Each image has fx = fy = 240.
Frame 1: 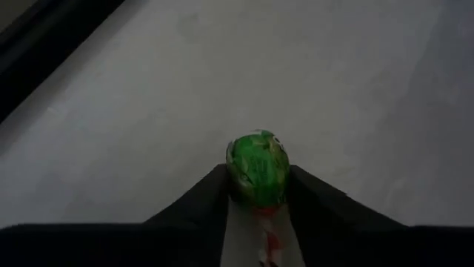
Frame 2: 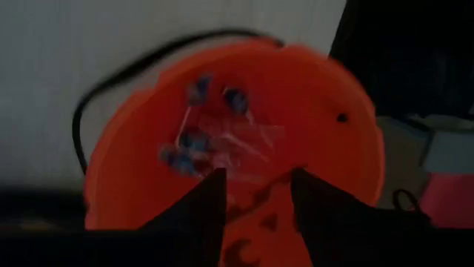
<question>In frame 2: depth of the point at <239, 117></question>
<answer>24.9 cm</answer>
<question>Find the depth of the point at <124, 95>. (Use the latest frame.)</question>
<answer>23.6 cm</answer>
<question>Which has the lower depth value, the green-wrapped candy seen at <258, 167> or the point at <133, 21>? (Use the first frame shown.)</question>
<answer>the green-wrapped candy seen at <258, 167></answer>
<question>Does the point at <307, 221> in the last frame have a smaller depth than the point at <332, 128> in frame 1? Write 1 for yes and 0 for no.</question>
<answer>1</answer>
